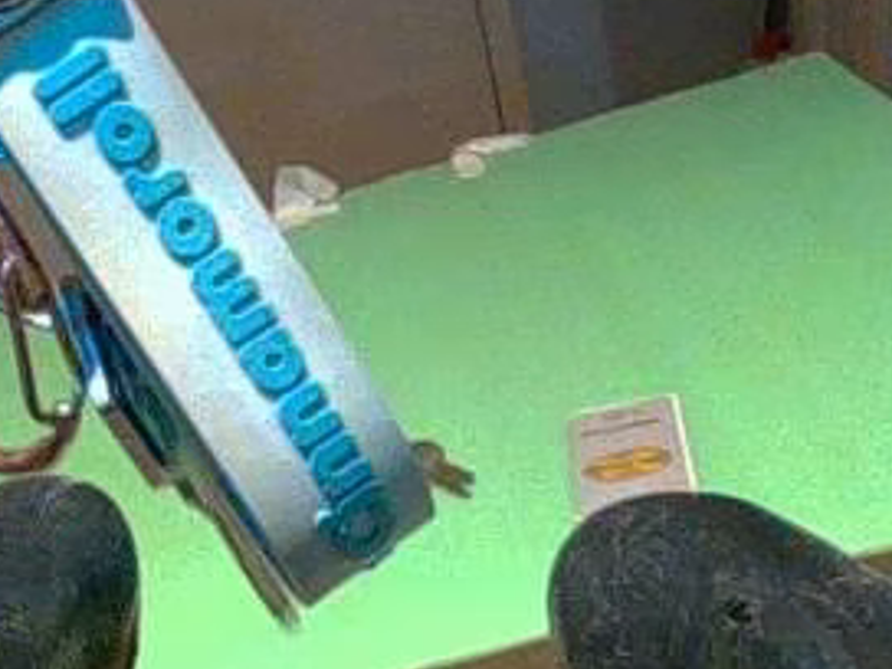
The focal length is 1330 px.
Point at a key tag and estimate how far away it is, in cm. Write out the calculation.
Location: (218, 365)
Edge pixels: (37, 230), (207, 125)
Size in pixels = sqrt((207 - 37)^2 + (230 - 125)^2) = 200 px
True size ≈ 1.8 cm
Depth = focal length * true size / size in pixels = 1330 * 1.8 / 200 = 12.0 cm
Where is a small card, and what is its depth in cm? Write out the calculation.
Location: (628, 447)
Edge pixels: (573, 467), (688, 442)
Size in pixels = sqrt((688 - 573)^2 + (467 - 442)^2) = 118 px
True size ≈ 5.0 cm
Depth = focal length * true size / size in pixels = 1330 * 5.0 / 118 = 56.4 cm
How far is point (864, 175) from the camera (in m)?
0.702
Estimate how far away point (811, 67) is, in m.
0.817
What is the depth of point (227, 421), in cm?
11.5
